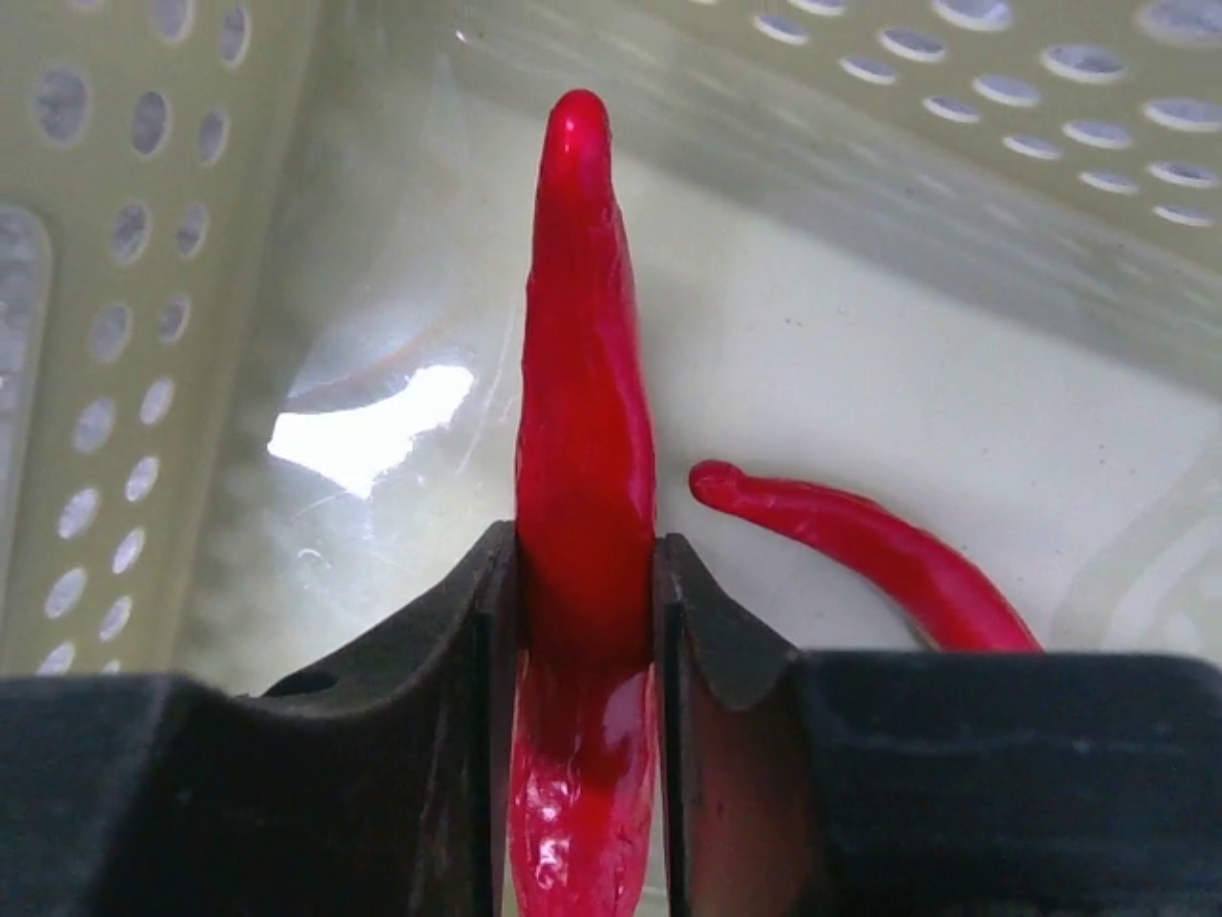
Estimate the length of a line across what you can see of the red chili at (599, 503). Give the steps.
Real size ≈ 2.3 cm
Edge pixels: (517, 502), (656, 505)
Size in pixels = √((656 − 517)² + (505 − 502)²) = 139 px
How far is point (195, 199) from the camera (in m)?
0.11
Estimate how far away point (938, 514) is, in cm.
16.0
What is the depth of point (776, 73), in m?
0.13
